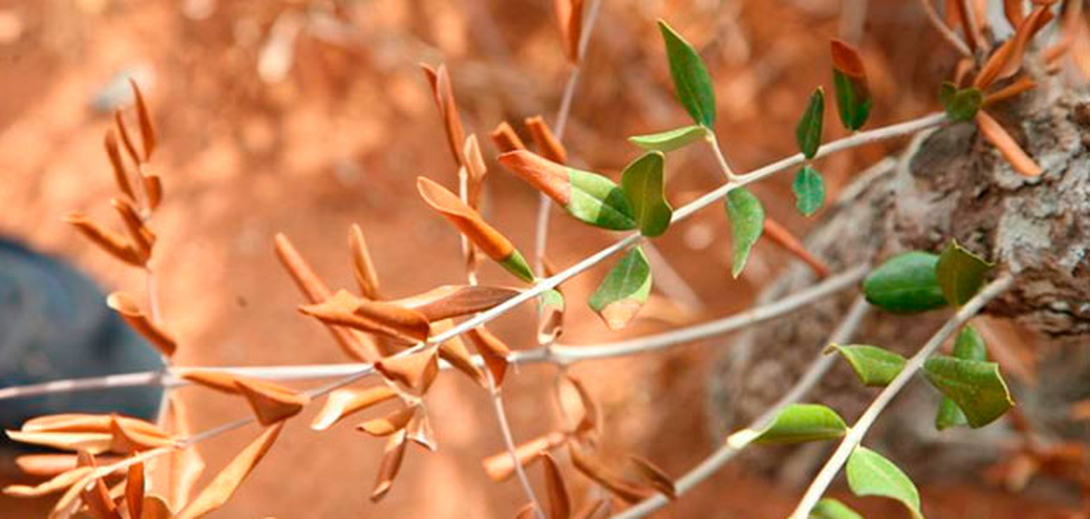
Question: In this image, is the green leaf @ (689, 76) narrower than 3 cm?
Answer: yes

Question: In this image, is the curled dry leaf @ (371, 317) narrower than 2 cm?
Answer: yes

